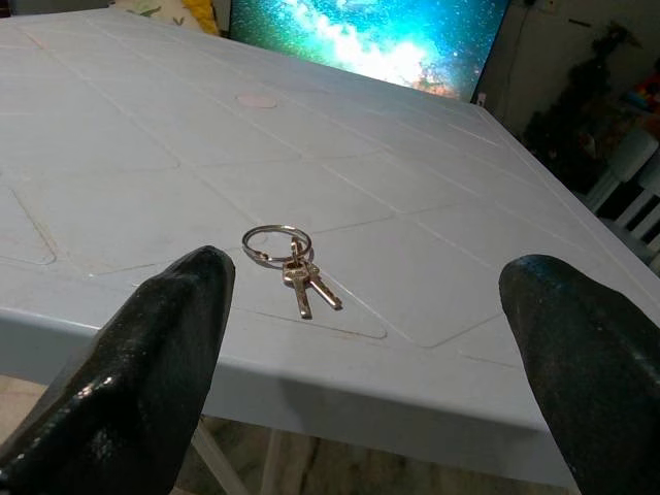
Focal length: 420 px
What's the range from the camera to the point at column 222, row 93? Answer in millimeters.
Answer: Looks like 526 millimeters.
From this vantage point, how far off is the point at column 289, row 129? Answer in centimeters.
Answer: About 46.5 centimeters.
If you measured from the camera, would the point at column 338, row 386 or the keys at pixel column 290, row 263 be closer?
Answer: The point at column 338, row 386, by the look of it.
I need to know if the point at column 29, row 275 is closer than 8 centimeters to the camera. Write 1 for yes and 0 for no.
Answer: 0
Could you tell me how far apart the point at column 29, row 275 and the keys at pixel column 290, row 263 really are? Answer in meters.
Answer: 0.132 meters
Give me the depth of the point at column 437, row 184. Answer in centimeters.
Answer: Somewhere near 43.2 centimeters.
